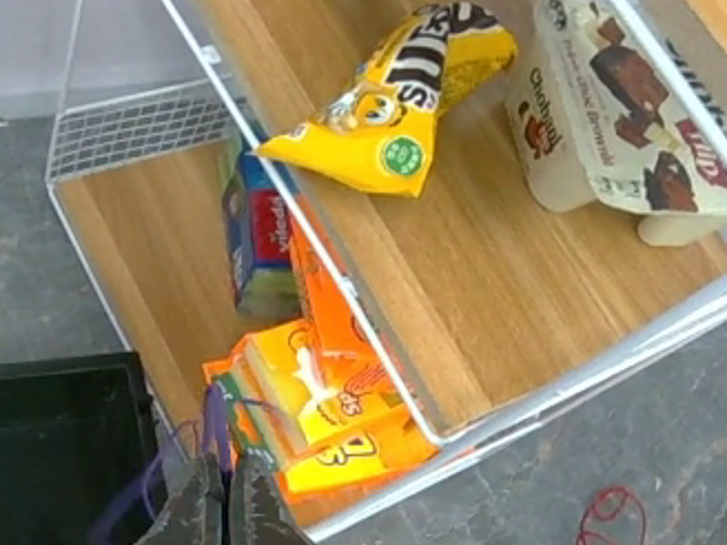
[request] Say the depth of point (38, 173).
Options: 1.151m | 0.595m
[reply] 0.595m
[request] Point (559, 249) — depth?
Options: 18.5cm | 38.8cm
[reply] 38.8cm
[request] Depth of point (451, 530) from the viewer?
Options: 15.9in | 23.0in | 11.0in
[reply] 23.0in
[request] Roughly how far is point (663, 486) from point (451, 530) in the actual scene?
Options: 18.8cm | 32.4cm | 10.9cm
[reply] 18.8cm
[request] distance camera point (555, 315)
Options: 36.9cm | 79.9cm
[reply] 36.9cm
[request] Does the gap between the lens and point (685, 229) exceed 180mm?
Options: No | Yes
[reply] Yes
